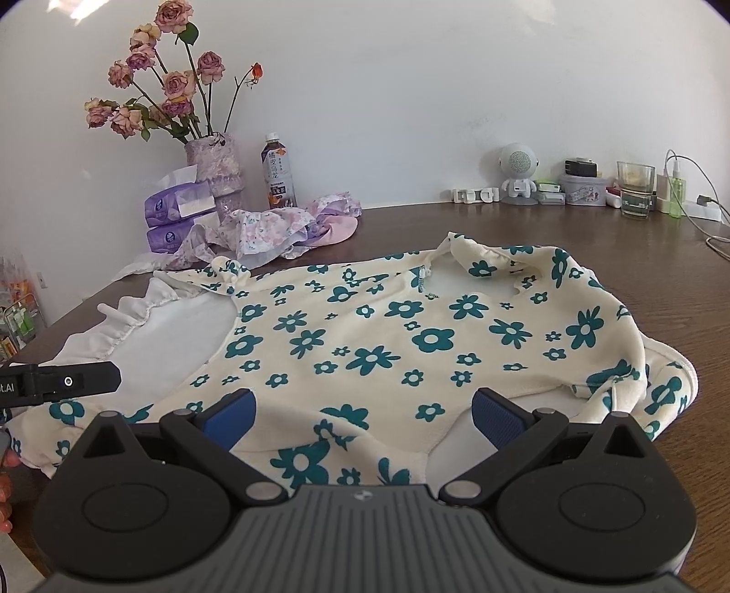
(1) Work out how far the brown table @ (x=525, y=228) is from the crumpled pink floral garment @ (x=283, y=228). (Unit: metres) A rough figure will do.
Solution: ~0.37m.
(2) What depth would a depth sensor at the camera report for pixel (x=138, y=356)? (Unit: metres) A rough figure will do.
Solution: ~0.27m.
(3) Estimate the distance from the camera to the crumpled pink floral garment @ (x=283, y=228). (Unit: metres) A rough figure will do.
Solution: ~0.48m.
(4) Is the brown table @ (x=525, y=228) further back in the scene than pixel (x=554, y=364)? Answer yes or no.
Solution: Yes.
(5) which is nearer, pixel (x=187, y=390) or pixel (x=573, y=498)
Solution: Pixel (x=573, y=498).
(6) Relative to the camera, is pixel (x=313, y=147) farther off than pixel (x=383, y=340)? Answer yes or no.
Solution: Yes.
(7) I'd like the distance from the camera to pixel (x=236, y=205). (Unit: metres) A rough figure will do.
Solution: ~0.75m.
